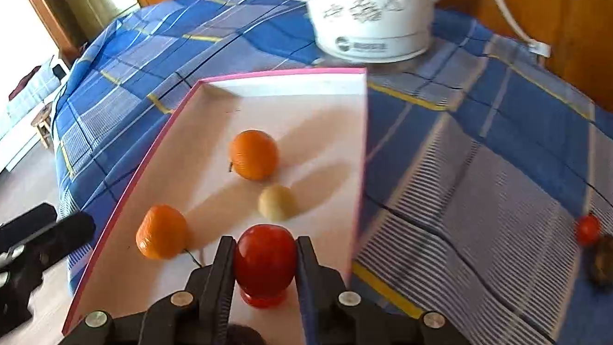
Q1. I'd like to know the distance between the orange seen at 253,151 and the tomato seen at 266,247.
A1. Around 11.2 centimeters.

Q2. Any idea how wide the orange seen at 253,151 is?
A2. Around 3.7 centimeters.

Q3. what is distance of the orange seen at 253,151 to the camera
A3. Around 20.9 centimeters.

